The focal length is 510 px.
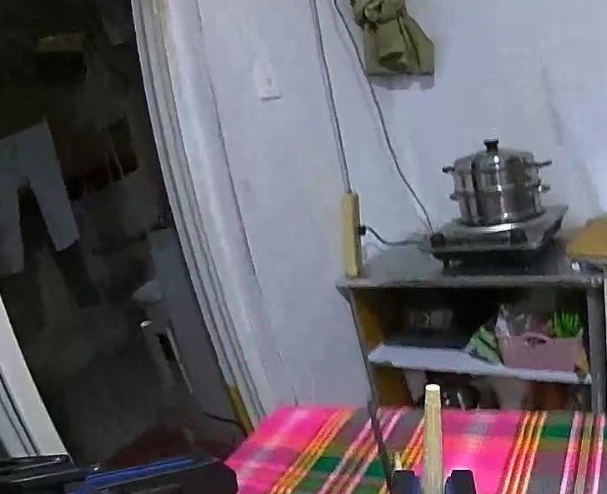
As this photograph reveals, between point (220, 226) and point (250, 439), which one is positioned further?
point (220, 226)

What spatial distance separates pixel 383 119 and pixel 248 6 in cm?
69.9

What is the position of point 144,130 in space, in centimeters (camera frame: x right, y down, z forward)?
(-95.9, -71.2, 291.1)

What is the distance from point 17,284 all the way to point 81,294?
1.400ft

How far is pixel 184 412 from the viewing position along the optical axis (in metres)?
2.368

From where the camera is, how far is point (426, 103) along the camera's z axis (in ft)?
5.521

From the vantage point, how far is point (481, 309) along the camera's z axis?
4.627 ft

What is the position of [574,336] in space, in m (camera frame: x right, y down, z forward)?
(0.646, 0.201, 1.097)

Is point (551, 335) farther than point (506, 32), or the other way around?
point (506, 32)

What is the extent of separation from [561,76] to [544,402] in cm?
103.1

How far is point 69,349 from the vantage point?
9.208 feet

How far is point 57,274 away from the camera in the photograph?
2.737m

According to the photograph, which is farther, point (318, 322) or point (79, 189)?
point (79, 189)

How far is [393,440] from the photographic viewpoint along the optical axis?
1.985 feet

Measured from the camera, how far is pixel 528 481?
45.6cm

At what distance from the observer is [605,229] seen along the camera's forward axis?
1147 mm

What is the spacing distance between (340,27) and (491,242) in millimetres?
830

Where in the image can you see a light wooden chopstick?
[431, 467]
